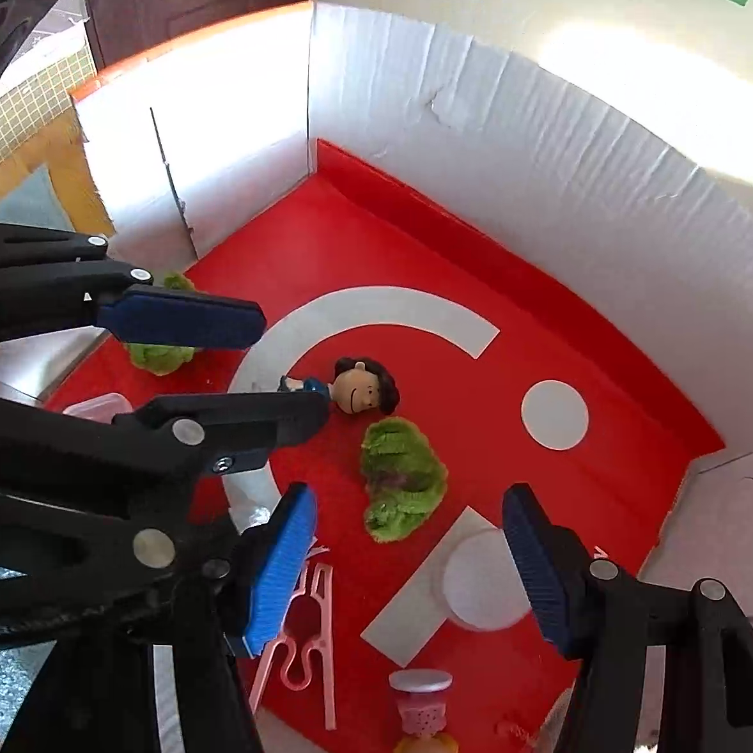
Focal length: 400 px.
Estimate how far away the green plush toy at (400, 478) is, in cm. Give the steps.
True span ≈ 2.9 cm
Edges: (367, 481), (447, 475)
Apparent span = √((447 − 367)² + (481 − 475)²) = 80 px
Distance from the camera = focal length × true span / apparent span = 400 × 2.9 / 80 = 14.5 cm
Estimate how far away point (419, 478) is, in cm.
13.9
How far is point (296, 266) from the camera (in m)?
0.181
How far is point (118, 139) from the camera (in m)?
0.114
